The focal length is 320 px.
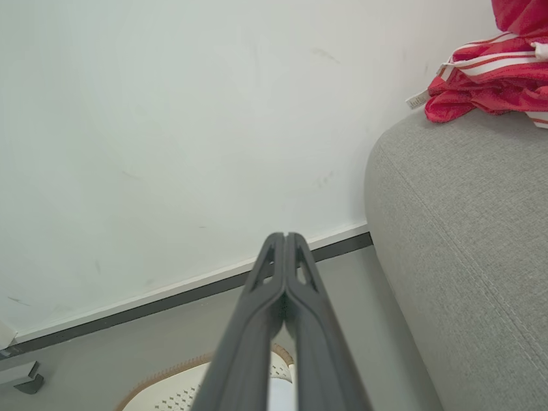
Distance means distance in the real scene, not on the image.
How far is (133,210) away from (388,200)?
0.534 meters

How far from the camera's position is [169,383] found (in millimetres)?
490

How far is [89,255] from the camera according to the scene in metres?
0.748

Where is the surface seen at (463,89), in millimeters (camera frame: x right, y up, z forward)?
(212, 130, 348)

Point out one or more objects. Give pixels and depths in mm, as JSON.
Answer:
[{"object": "seat", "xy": [523, 255], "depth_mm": 212}, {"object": "basket", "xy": [166, 392], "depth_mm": 495}]

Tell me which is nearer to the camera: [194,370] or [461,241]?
[461,241]

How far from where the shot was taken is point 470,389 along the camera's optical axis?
0.223 metres

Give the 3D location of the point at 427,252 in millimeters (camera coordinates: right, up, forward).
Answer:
(144, -44, 291)

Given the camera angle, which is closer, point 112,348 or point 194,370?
point 194,370

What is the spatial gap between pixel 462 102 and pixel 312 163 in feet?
1.028

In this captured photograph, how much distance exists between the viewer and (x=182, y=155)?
2.049ft

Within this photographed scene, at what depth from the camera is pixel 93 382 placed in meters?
0.734

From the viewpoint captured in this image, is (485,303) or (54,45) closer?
(485,303)

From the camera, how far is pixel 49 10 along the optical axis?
0.496 meters

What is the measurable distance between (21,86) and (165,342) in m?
0.591

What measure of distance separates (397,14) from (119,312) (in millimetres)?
916

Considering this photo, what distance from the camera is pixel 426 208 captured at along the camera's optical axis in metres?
0.311

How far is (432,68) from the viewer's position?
1.792 ft
